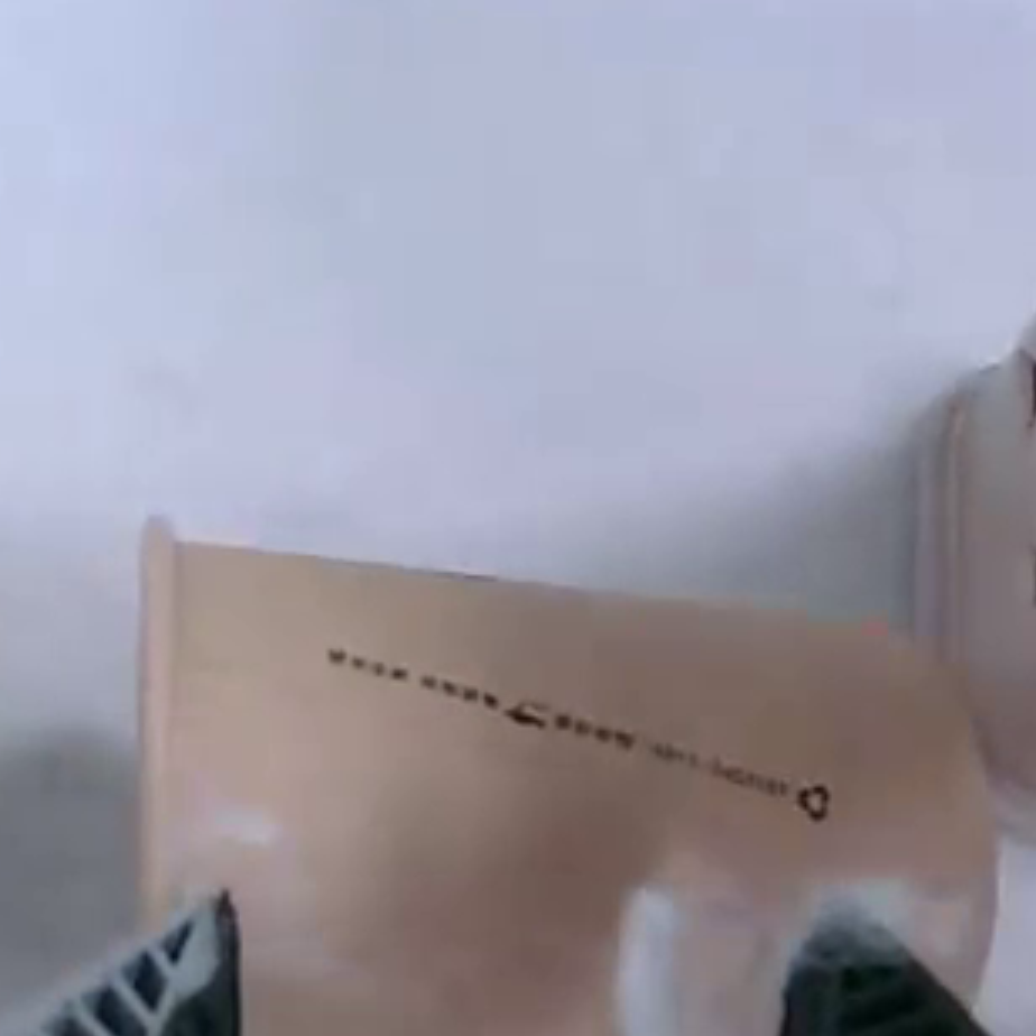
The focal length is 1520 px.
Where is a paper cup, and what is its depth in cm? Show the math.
Position in the image: (560, 832)
Edges: (139, 851), (997, 851)
Apparent size = 997 - 139 = 858 px
Real size ~ 8.4 cm
Distance = focal length * real size / apparent size = 1520 * 8.4 / 858 = 14.9 cm
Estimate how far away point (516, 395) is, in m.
0.225
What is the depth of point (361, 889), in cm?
13.6
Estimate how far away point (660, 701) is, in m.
0.147
